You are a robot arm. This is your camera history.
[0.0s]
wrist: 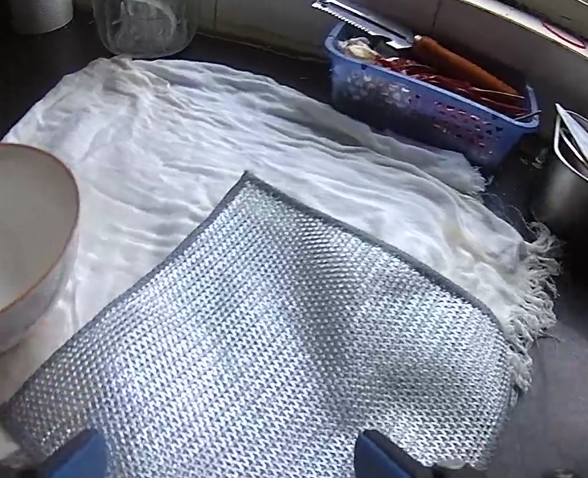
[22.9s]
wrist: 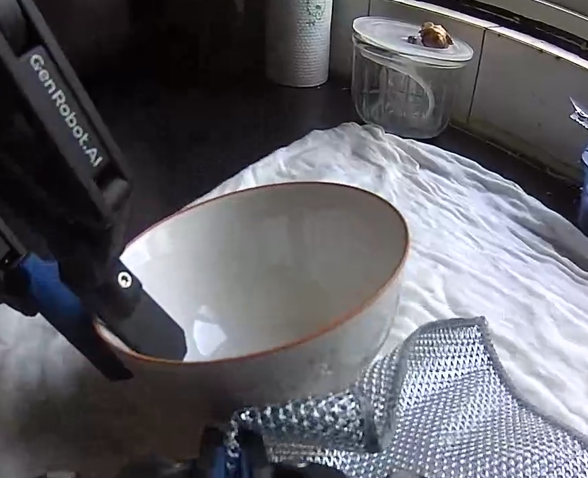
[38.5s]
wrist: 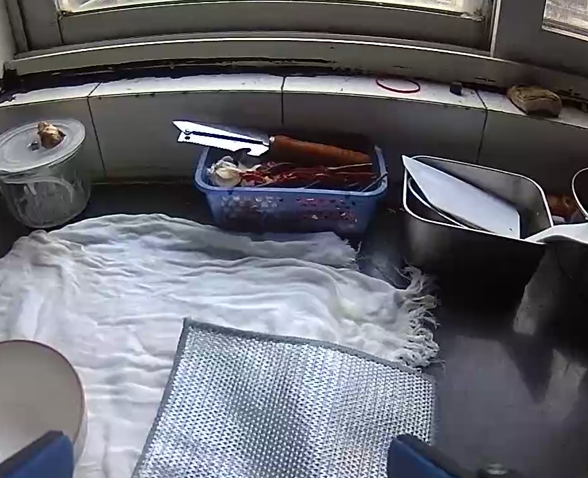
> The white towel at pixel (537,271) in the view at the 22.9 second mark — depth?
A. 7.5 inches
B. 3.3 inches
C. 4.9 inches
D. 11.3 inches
D.
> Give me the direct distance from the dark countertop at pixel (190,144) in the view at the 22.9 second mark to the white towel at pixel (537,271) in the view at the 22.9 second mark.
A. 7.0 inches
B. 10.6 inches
B.
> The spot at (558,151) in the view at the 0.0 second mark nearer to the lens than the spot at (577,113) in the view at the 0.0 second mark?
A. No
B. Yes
B.
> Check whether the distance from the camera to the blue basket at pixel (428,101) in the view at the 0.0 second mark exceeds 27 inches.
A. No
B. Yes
A.
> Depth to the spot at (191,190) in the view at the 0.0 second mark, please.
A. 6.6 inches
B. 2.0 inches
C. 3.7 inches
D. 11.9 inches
D.
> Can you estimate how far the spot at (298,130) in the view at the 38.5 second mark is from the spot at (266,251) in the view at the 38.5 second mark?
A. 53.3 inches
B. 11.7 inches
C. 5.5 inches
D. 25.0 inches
C.
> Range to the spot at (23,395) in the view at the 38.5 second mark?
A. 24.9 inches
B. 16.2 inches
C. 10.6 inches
C.
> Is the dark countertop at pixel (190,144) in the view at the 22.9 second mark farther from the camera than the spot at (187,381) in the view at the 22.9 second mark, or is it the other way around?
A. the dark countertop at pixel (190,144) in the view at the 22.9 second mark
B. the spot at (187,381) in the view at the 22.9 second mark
A.
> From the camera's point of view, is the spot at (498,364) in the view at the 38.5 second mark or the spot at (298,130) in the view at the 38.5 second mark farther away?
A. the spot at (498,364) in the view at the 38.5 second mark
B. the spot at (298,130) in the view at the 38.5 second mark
B.
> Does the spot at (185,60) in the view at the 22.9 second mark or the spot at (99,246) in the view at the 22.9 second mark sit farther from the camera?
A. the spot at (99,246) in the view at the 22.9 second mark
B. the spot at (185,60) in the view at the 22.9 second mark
B.
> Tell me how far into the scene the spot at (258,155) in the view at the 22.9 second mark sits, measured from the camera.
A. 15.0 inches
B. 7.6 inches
A.
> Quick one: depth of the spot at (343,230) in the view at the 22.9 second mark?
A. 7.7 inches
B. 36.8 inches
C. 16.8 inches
A.
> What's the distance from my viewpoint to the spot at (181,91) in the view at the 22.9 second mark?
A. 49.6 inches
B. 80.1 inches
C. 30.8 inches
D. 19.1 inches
D.
